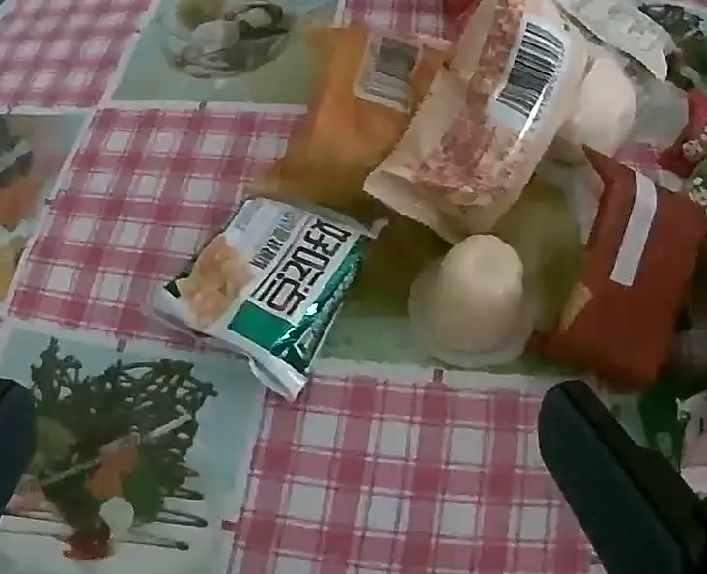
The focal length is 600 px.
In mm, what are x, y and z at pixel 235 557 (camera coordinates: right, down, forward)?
(-38, 93, 185)

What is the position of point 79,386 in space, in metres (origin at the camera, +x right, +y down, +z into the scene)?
(-0.107, 0.042, 0.215)

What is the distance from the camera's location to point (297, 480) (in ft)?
0.650

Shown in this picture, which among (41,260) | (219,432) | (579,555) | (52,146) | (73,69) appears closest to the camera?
(579,555)

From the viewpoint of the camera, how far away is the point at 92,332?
0.226 m

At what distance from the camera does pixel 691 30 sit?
295 millimetres

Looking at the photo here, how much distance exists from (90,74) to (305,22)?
12.7 centimetres

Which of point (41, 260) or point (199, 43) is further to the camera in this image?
point (199, 43)

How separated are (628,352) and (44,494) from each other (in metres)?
0.217

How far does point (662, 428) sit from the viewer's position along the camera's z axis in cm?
19.7

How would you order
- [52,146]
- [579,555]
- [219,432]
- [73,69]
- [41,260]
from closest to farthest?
1. [579,555]
2. [219,432]
3. [41,260]
4. [52,146]
5. [73,69]

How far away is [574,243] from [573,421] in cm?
15.9

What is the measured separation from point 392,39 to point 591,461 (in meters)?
0.204

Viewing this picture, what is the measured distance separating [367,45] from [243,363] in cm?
13.8

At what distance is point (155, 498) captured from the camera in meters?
0.195

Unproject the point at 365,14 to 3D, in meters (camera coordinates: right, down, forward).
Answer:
(0.009, -0.151, 0.306)

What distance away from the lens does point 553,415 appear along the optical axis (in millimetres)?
99

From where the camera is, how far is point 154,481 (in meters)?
0.198

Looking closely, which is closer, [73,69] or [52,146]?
[52,146]

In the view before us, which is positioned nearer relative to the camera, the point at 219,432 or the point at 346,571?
the point at 346,571

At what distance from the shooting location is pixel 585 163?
0.233 metres

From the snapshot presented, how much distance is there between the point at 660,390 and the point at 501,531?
0.264ft

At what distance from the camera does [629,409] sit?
203mm
